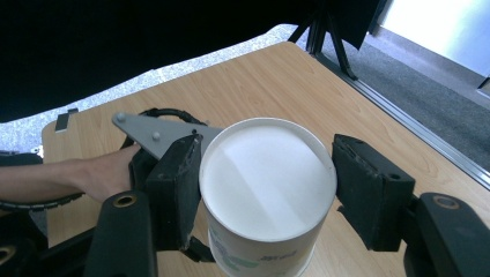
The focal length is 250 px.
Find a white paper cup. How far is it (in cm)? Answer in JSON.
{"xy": [267, 177], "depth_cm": 9.2}
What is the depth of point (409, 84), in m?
1.438
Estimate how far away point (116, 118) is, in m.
0.176
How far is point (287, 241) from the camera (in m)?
0.077
